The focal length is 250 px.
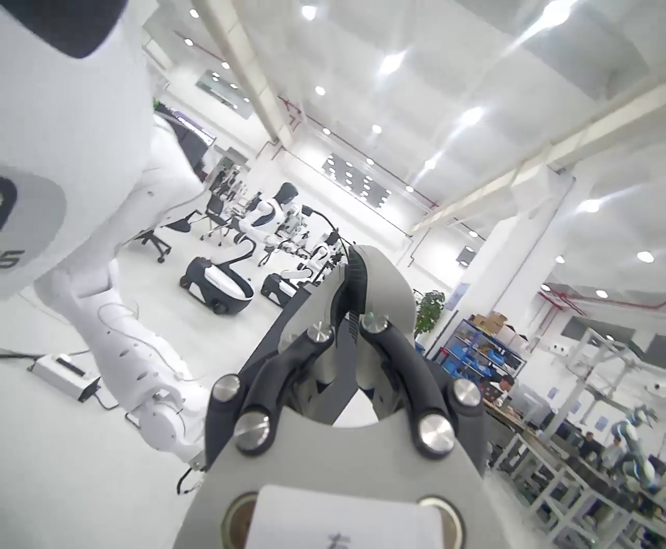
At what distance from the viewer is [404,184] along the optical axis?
795.3 cm

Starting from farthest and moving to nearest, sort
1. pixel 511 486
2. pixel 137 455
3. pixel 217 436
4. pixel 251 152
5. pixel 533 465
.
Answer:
pixel 251 152, pixel 533 465, pixel 511 486, pixel 137 455, pixel 217 436

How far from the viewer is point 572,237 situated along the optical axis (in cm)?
480.4

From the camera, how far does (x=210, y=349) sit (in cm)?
201.8

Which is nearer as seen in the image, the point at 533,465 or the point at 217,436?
the point at 217,436

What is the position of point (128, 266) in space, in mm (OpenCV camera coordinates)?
(-2078, 27, 2279)

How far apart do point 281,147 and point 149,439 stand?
842.4 cm

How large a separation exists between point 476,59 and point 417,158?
9.689 ft

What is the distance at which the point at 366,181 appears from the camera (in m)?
7.979

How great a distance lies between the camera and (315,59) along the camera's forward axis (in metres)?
5.025

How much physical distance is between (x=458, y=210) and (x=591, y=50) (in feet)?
12.718

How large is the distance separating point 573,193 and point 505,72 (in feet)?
7.140

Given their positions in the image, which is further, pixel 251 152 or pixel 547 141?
pixel 251 152

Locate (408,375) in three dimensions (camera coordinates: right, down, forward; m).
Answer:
(0.019, 0.032, 0.072)

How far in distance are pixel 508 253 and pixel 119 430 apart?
5.440 meters

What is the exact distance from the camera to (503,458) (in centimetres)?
377.0

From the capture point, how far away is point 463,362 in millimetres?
5151

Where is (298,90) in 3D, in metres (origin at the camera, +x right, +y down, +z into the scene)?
(-1.147, -4.503, 6.291)

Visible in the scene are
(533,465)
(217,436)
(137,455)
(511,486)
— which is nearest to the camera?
(217,436)

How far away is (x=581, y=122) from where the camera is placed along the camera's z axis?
3.537 meters

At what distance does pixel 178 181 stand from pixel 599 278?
7.690m

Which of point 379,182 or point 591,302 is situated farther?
point 379,182

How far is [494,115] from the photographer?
4.227m
